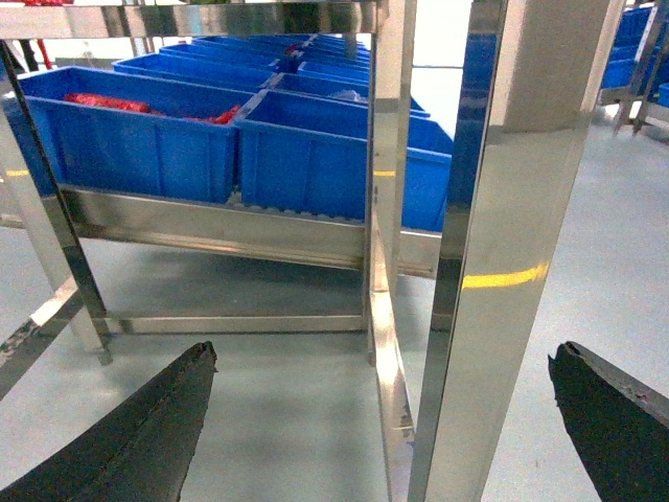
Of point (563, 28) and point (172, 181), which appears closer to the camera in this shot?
point (563, 28)

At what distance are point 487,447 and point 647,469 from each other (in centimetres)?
19.5

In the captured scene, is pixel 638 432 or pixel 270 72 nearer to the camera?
pixel 638 432

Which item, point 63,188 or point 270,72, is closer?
point 63,188

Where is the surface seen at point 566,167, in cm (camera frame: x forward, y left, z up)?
(16.0, -8.6, 3.5)

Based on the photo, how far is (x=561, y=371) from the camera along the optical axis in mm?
96

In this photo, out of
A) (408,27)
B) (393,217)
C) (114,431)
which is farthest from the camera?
(393,217)

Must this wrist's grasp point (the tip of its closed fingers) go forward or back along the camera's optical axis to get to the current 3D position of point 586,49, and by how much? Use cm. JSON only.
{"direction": "forward", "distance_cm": 3.7}

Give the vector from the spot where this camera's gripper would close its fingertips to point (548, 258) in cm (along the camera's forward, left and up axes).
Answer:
(8.2, -8.2, 2.3)

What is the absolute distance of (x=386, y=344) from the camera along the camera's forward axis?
0.67m

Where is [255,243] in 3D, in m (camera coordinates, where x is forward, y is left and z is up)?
(0.860, 0.176, 0.033)

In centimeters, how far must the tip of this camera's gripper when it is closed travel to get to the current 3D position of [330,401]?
74.7

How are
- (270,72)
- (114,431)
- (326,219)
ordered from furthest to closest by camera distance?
(270,72)
(326,219)
(114,431)

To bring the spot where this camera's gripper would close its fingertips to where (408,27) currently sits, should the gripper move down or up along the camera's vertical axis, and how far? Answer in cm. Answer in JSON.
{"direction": "up", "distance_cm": 34.7}

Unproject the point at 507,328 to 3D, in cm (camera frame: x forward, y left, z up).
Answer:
(19.7, -7.8, -3.3)

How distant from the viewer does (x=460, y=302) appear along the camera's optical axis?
0.19 meters

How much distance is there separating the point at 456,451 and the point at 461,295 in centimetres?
11.5

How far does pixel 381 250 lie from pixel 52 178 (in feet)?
1.89

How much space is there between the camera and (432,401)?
0.775ft

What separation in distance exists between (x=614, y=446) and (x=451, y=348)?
128 millimetres

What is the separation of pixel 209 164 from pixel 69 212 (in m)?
0.27

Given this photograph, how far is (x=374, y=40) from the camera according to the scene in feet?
1.95

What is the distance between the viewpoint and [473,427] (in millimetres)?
235

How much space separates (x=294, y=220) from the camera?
830 mm

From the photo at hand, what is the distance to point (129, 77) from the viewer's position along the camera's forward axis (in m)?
1.03

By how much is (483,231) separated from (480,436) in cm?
13.5

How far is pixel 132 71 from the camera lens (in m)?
1.18
